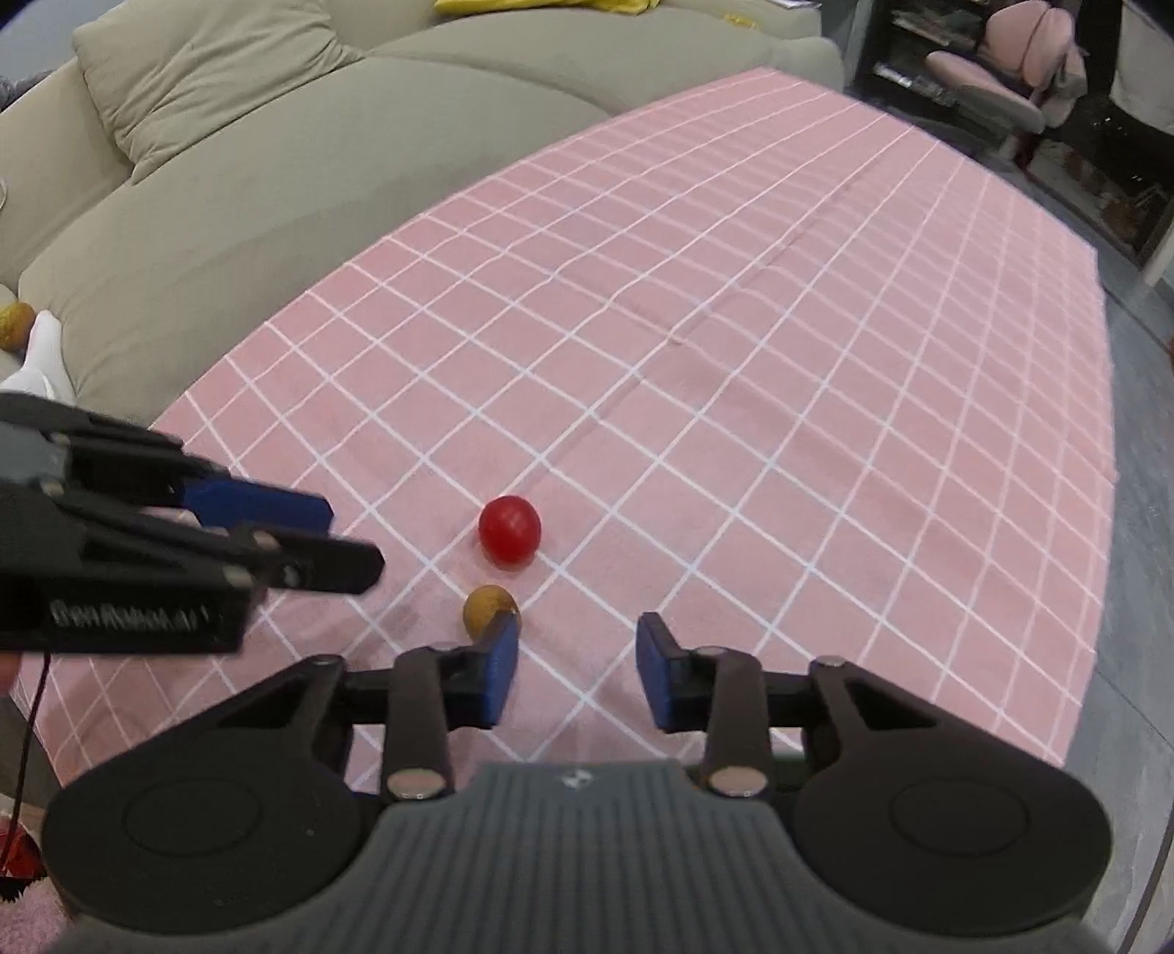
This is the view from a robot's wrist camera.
### Give your best guess for how wide the red fruit is. I need it in centimeters. Leave out the unit.
2.9

### Depth to the red fruit, please. I need it in centimeters. Leave out the unit.
22.9

